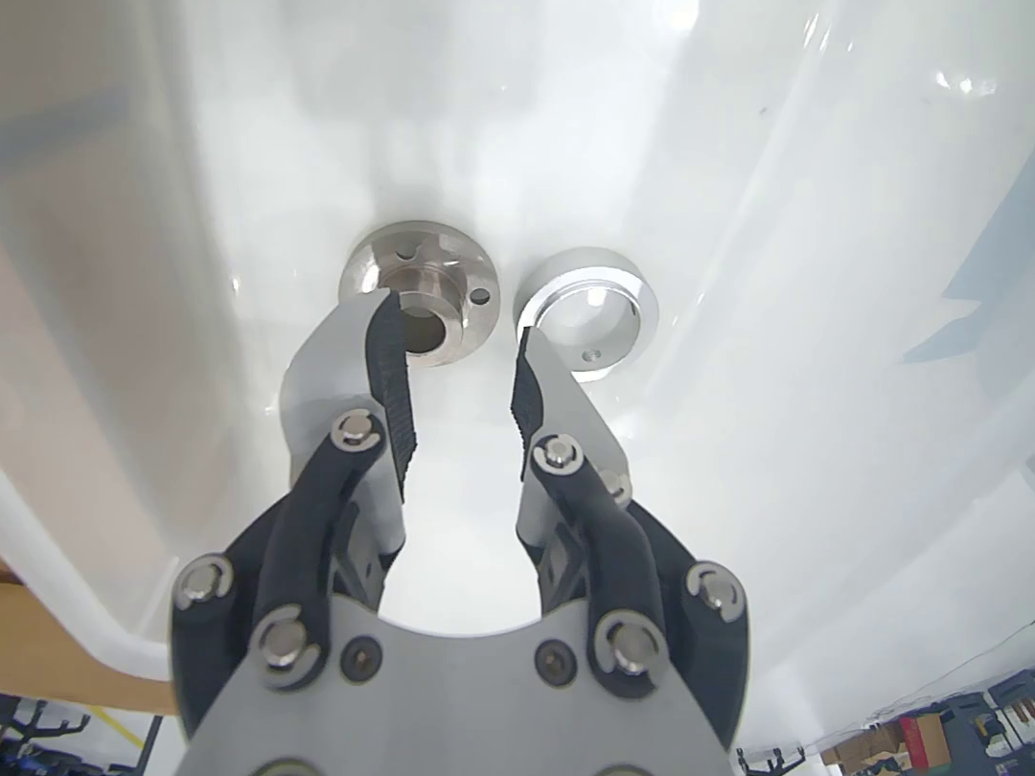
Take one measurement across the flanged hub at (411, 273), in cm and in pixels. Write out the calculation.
Actual size ≈ 5.3 cm
Edge pixels: (367, 236), (487, 338)
Apparent size = √((487 − 367)² + (338 − 236)²) = 157 px
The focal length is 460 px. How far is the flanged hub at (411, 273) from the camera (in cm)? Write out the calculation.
Distance from the camera = focal length × actual size ÷ apparent size = 460 × 5.3 ÷ 157 = 15.5 cm
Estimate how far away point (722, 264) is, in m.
0.16
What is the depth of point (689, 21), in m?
0.12
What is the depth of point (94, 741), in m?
3.10
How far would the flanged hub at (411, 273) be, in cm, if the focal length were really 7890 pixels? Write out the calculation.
Distance from the camera = focal length × actual size ÷ apparent size = 7890 × 5.3 ÷ 157 = 266.4 cm
